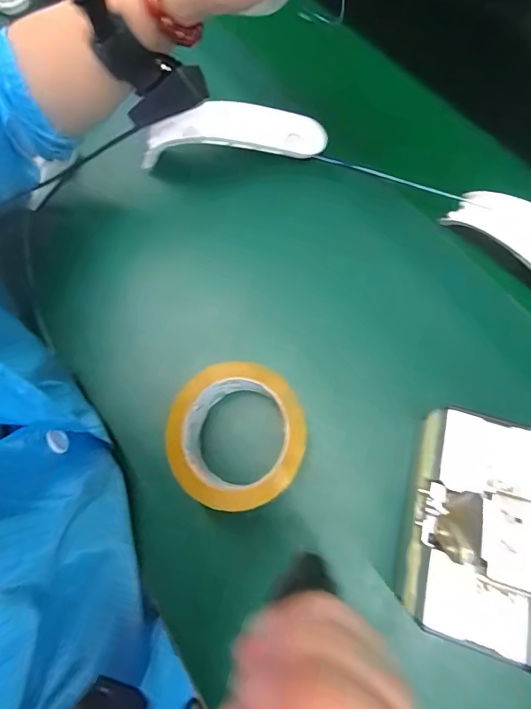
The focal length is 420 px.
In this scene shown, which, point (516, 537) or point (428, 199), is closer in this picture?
point (516, 537)

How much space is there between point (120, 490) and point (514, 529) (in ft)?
0.871

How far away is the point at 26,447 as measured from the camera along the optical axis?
0.924 feet

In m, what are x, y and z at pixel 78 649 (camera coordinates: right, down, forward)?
(-0.118, 0.181, 0.300)

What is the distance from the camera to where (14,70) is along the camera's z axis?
29.3cm

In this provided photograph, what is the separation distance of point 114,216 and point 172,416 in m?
0.251

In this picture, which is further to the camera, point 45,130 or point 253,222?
point 253,222

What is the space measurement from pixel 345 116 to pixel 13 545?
54.9cm

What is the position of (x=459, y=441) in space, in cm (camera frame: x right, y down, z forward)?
(12.7, 5.3, 28.8)

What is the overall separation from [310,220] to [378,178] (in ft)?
0.271

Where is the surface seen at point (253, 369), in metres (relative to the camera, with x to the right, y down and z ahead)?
(-0.009, 0.007, 0.331)

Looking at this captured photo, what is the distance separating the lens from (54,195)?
16.94 inches

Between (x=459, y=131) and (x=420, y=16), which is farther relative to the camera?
(x=420, y=16)

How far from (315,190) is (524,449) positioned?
30.2 centimetres

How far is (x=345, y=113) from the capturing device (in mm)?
508

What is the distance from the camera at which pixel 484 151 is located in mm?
448

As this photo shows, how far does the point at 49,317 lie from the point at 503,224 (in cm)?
44.8

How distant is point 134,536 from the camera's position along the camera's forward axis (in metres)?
0.348

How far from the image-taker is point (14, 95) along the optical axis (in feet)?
0.976

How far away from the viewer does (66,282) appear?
1.422 feet

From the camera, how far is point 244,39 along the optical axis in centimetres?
47.4

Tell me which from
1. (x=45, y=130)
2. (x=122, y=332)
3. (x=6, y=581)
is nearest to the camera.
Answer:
(x=6, y=581)

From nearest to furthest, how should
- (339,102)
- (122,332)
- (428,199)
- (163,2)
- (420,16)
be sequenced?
(163,2) < (428,199) < (122,332) < (339,102) < (420,16)
